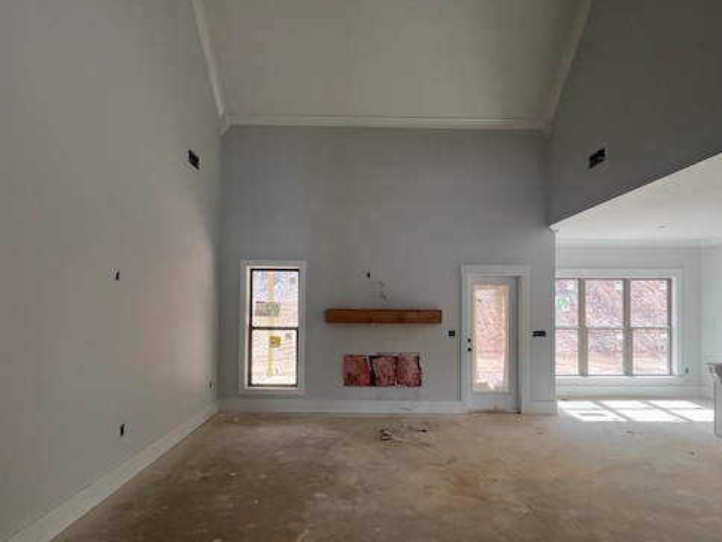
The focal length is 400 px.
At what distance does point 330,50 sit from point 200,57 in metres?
1.53

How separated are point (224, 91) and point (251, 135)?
61 cm

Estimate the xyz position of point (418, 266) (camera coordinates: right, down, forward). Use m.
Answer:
(0.81, -0.03, 5.67)

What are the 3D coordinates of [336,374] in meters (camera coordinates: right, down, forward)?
(-0.35, 1.47, 5.46)

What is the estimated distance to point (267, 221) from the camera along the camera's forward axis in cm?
568

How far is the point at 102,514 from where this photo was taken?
2.57 m

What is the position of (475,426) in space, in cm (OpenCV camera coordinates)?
(143, 197, 485)

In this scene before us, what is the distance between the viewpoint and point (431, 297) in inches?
221

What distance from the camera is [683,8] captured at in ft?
10.9

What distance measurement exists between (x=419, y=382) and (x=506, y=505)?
2721 millimetres

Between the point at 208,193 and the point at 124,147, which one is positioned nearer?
the point at 124,147

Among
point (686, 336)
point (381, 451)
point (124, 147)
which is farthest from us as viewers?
point (686, 336)

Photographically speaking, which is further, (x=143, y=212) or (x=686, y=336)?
(x=686, y=336)

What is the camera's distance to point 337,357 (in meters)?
5.48

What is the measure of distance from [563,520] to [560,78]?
16.6 ft

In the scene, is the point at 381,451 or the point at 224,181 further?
the point at 224,181

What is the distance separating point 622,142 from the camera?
4.07m

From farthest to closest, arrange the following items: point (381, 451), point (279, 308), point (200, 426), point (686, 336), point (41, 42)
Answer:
point (686, 336) → point (279, 308) → point (200, 426) → point (381, 451) → point (41, 42)

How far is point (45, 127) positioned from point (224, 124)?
11.4 feet

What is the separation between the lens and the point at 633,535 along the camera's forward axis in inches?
93.1

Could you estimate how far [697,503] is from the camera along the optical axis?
2.81 meters

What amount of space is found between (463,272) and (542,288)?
1.15m

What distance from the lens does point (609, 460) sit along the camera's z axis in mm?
3680
